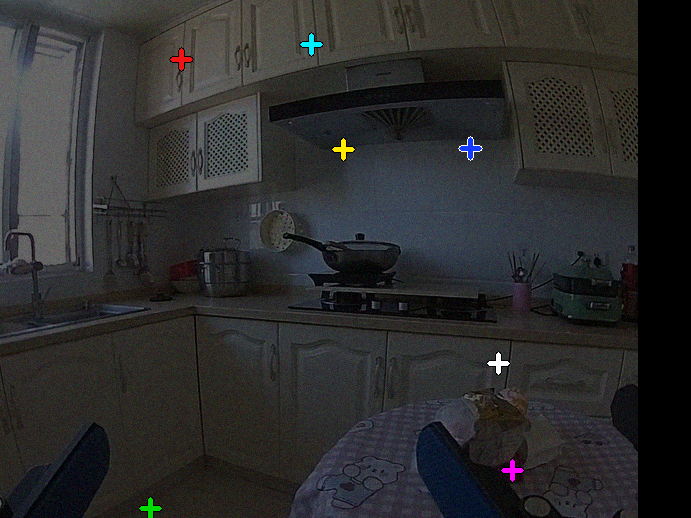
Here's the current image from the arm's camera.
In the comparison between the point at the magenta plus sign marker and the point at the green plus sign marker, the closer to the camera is the point at the magenta plus sign marker.
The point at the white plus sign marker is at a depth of 3.5 feet.
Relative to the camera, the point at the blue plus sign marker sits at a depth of 5.3 feet.
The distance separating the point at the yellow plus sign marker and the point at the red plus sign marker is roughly 3.2 feet.
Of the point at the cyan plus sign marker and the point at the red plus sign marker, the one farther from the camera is the point at the red plus sign marker.
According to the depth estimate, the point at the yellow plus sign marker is 6.2 feet from the camera.
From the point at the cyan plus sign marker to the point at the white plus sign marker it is 4.6 feet.
